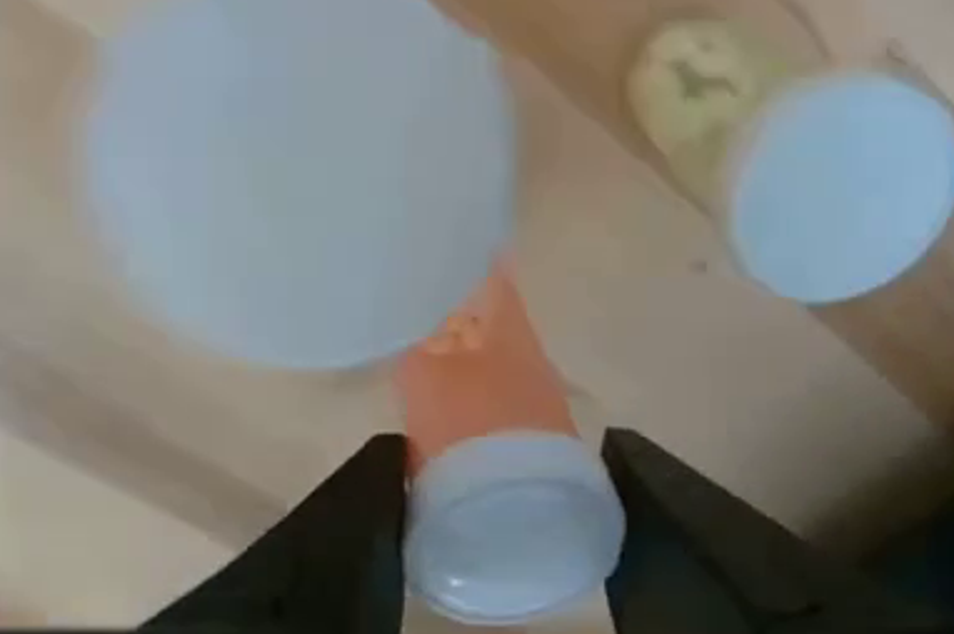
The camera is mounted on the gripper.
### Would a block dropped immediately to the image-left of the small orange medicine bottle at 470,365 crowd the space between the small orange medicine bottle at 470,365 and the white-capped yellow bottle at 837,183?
no

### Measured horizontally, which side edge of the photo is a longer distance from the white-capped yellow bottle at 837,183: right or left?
left

